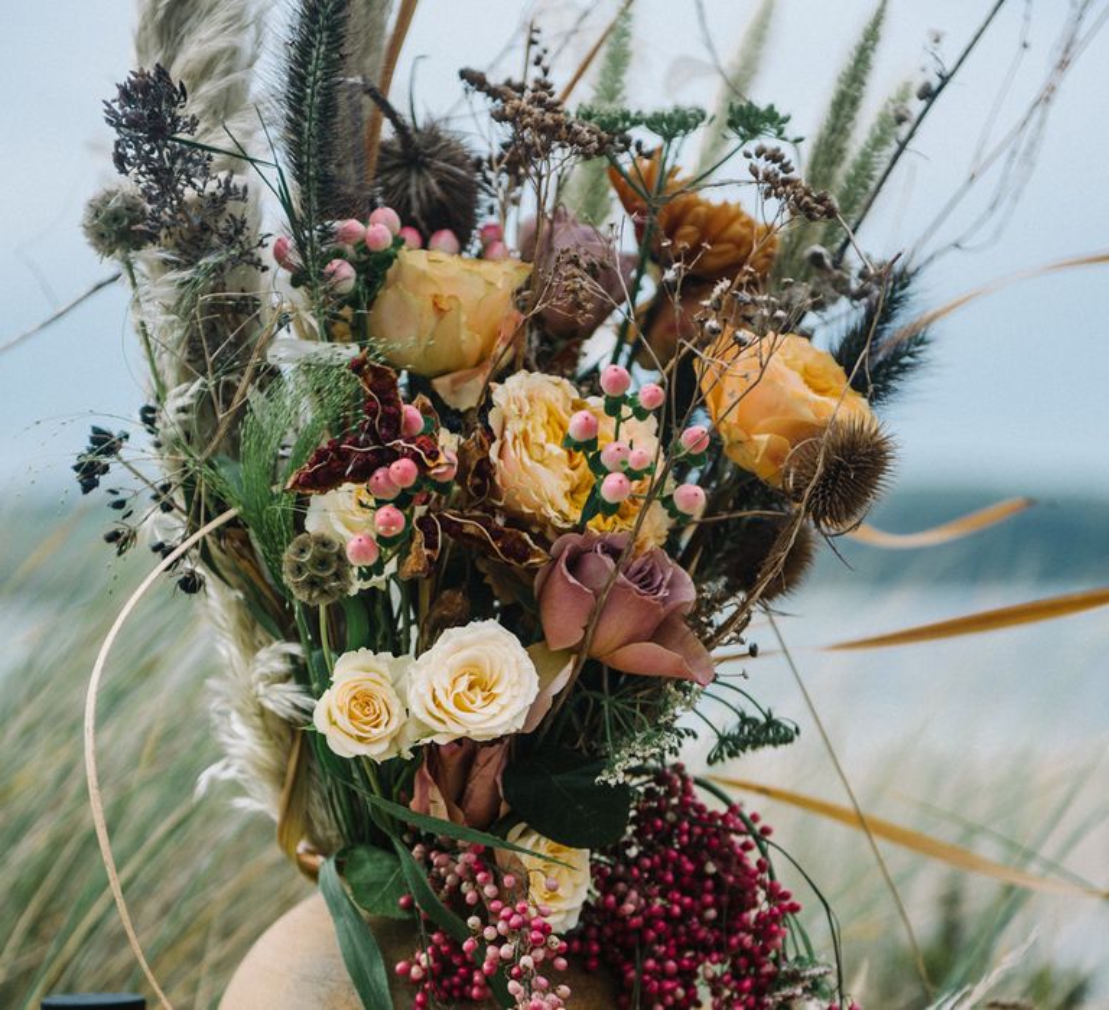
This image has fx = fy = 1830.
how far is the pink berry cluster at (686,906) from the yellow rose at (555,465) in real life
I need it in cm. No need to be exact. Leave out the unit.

20

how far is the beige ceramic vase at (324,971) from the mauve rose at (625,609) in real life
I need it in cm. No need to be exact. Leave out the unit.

21

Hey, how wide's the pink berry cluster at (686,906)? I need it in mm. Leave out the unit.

93

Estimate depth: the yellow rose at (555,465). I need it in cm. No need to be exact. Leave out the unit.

73

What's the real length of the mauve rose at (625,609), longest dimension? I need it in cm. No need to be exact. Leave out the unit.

8

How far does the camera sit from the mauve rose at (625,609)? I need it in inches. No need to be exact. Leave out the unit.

28

